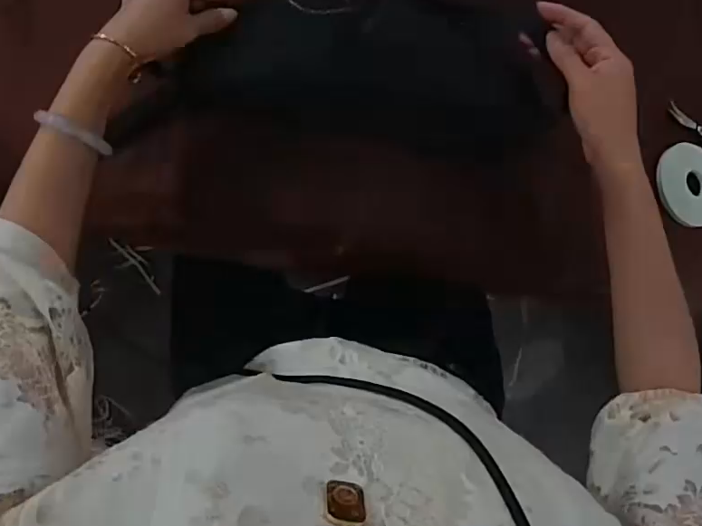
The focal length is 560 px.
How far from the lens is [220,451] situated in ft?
0.76

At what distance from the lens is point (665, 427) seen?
323 millimetres

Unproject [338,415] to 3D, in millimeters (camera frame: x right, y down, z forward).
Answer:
(-6, 79, 282)

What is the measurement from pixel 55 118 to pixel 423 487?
0.33m

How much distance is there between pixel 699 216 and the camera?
1.573ft

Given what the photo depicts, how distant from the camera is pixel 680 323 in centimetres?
37.7

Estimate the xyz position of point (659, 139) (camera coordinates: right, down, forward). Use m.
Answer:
(0.308, -0.128, 0.485)

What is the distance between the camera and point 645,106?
1.633 feet

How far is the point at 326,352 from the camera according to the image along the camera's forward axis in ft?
1.31

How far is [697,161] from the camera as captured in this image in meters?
0.48

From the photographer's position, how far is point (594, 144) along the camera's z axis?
382mm

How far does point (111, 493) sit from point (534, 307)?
1173mm

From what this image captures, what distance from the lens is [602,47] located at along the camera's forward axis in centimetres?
36.7

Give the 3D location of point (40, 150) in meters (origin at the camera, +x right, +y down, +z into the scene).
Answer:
(-0.210, -0.082, 0.332)
